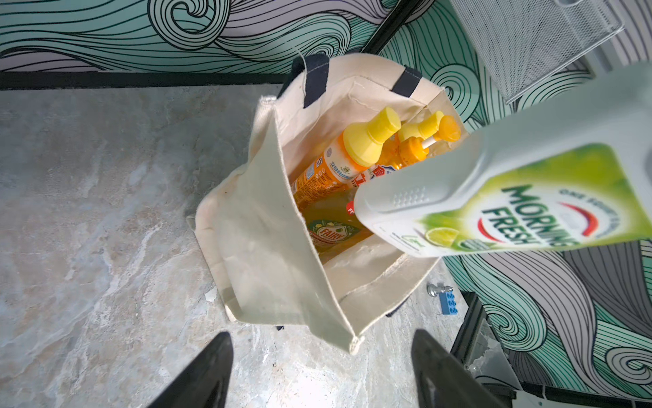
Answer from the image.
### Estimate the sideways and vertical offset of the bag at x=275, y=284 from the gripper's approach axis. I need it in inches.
1.6in to the left and 2.2in down.

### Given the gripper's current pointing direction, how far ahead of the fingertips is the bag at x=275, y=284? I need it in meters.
0.087m.

